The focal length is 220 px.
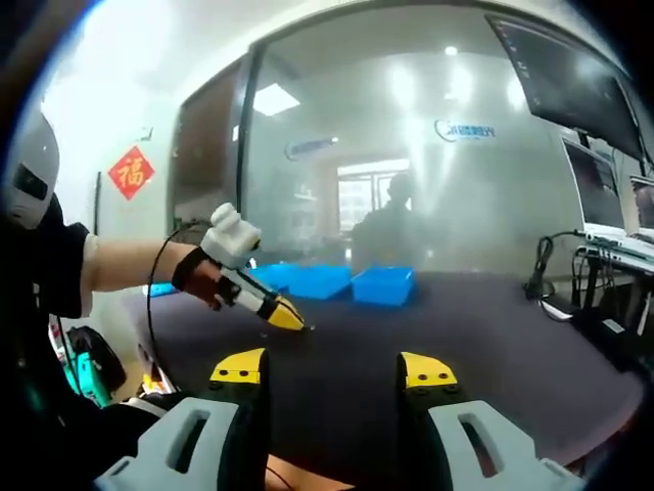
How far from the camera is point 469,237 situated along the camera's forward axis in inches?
25.90

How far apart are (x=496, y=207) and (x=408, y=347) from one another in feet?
2.128

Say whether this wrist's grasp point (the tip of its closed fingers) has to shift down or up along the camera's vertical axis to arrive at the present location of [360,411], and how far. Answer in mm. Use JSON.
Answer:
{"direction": "down", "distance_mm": 84}

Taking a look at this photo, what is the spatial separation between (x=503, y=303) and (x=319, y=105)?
99.1 centimetres

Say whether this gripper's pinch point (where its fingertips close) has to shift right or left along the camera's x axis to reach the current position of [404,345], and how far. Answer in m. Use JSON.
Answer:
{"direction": "right", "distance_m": 0.079}

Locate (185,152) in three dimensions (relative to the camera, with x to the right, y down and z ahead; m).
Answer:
(-1.223, -0.796, 1.291)

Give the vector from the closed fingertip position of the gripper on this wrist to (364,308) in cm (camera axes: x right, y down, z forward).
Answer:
(4.3, 5.8, 29.0)

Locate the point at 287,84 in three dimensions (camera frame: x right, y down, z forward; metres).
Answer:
(-0.259, -0.875, 0.860)

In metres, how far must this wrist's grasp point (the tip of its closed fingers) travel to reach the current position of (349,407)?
0.089

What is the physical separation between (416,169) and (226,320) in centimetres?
73.9

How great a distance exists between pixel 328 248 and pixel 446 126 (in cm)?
67.5

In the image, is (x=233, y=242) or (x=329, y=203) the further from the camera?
(x=329, y=203)

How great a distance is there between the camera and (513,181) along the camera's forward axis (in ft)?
1.832

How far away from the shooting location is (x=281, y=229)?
0.961 meters

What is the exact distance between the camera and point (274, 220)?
3.182 feet

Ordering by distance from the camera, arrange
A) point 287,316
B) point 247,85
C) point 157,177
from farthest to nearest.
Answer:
1. point 157,177
2. point 247,85
3. point 287,316

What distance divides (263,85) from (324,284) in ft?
3.920

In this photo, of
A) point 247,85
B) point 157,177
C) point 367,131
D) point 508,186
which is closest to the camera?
point 508,186

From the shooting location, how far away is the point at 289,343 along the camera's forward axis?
28.7 centimetres

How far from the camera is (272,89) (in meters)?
0.900

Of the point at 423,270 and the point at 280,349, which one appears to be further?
the point at 423,270

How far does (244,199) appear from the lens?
1033 millimetres

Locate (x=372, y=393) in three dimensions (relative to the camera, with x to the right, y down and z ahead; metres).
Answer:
(0.034, 0.137, 0.175)

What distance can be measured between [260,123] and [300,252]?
73.1cm

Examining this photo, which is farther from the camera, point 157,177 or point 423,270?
point 157,177

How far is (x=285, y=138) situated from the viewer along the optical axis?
89.9 cm

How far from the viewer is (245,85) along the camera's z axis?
931mm
